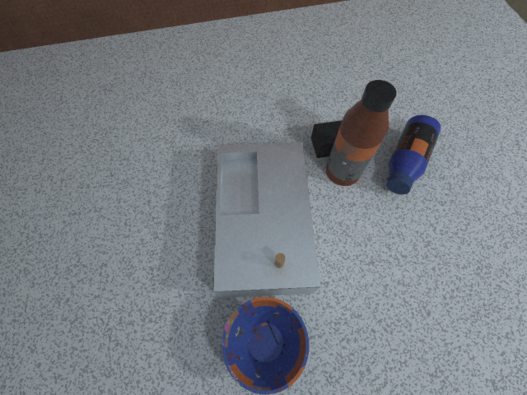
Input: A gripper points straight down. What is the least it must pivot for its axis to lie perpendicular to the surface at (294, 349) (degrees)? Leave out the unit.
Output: 63
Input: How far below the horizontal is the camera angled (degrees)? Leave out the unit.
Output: 64
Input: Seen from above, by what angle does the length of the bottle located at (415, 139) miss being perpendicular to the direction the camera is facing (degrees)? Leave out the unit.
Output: 60
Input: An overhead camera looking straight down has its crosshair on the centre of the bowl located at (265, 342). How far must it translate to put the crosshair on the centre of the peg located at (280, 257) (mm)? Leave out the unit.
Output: 77
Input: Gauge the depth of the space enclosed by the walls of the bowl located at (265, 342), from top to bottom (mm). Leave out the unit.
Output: 40
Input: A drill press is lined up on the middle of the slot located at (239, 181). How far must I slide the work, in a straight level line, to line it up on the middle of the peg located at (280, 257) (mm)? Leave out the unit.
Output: 110
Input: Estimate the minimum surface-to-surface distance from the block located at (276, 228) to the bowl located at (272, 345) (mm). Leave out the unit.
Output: 6
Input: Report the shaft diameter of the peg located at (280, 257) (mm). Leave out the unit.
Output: 10
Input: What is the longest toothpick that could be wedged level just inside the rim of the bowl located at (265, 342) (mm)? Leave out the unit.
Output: 79
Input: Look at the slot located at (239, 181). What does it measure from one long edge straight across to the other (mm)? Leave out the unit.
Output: 45
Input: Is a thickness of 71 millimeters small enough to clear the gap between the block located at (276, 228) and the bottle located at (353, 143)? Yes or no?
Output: no
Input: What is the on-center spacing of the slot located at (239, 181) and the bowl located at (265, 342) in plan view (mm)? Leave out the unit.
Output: 178
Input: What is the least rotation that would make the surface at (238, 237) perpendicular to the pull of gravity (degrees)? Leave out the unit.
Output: 0
